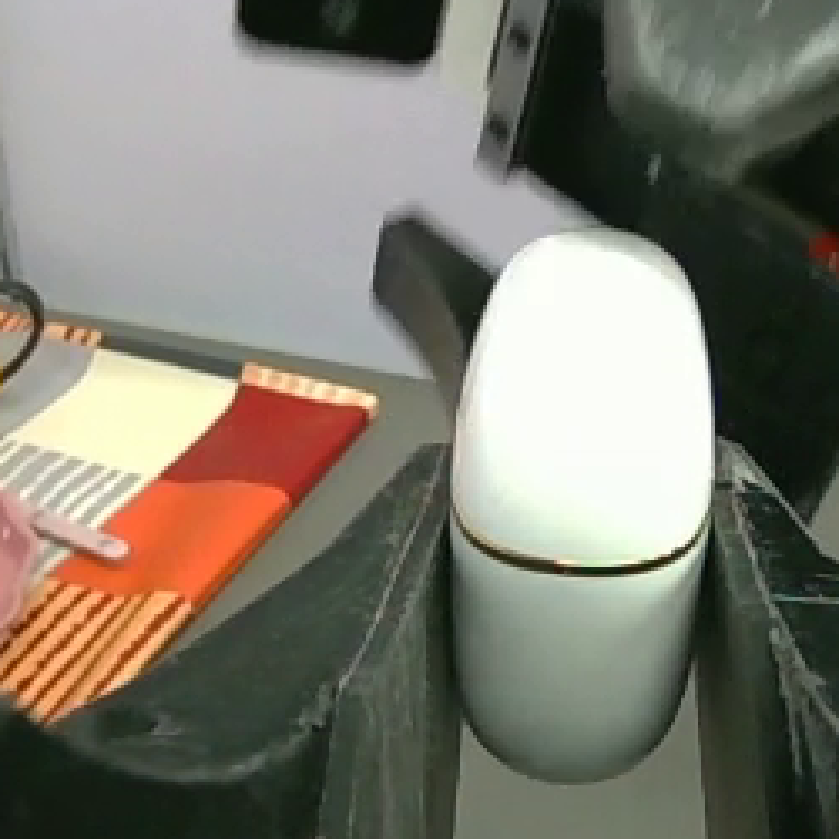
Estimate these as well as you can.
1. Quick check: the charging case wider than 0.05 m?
no
